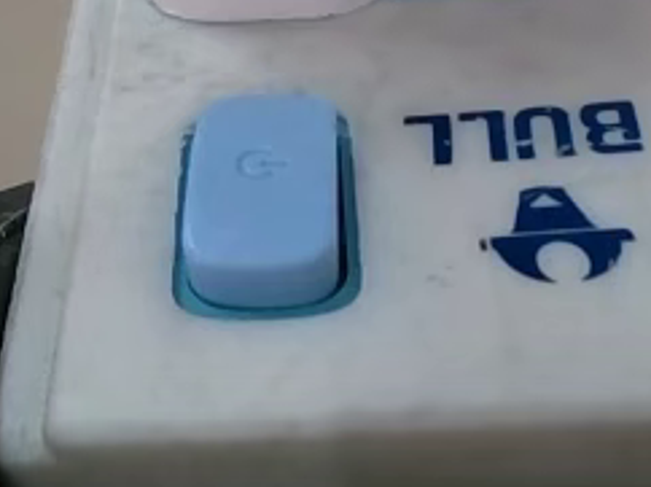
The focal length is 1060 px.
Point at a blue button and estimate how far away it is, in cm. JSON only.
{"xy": [256, 238], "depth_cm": 7.0}
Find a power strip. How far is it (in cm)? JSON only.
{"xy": [587, 364], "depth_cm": 6.6}
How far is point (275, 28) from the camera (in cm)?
8.9
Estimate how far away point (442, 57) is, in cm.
8.6
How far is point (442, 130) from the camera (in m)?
0.080
